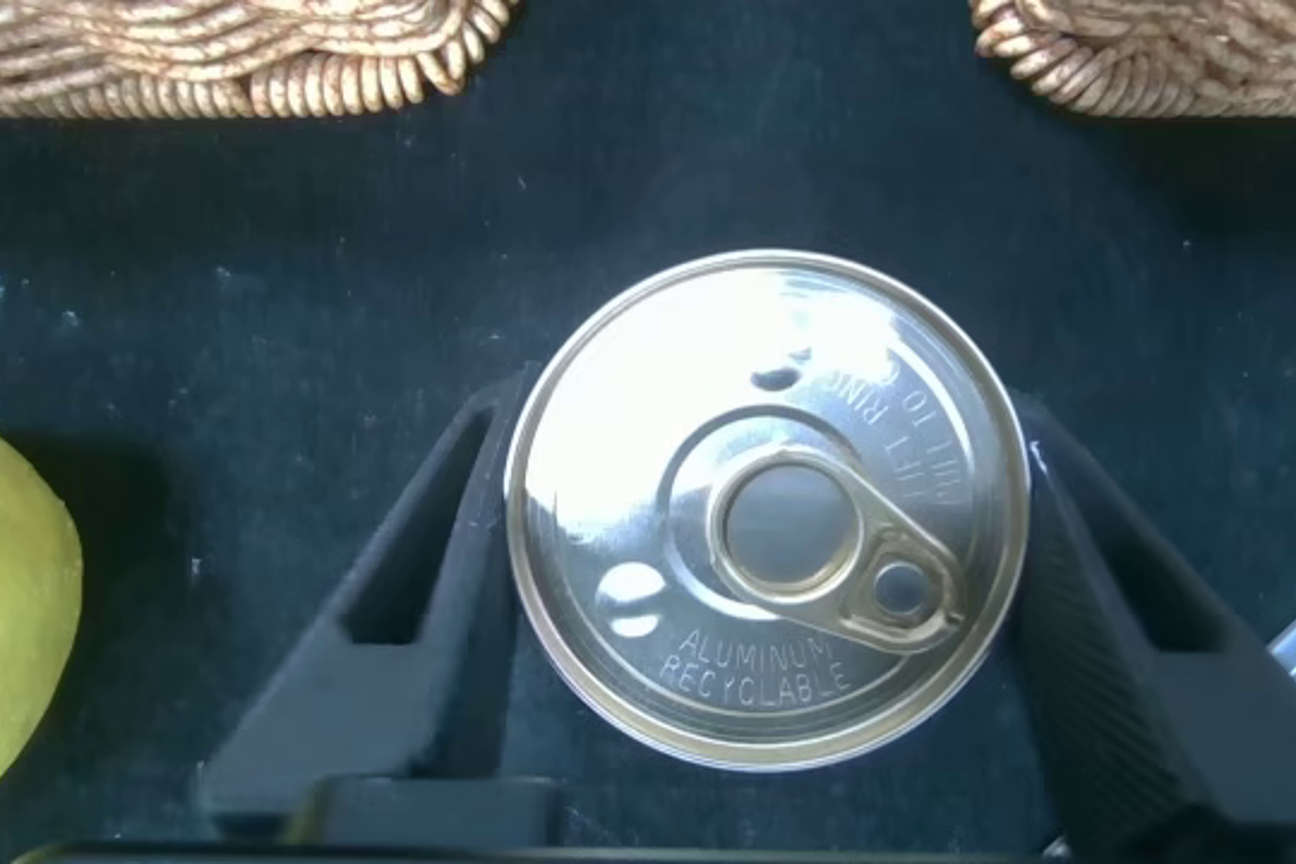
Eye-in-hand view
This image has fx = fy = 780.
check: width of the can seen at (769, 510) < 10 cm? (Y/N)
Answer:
Y
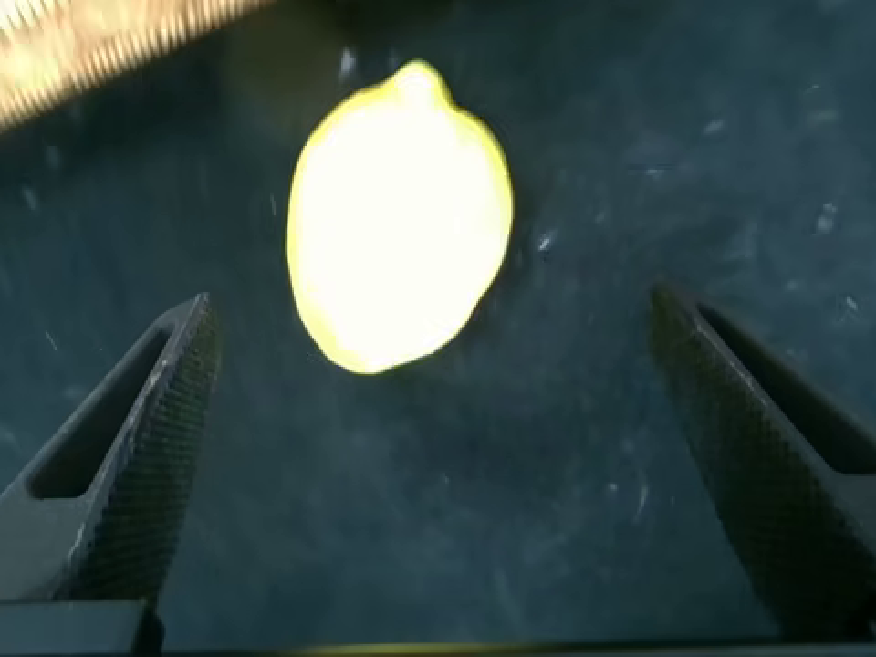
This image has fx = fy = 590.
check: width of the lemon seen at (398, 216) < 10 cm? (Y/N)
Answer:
Y
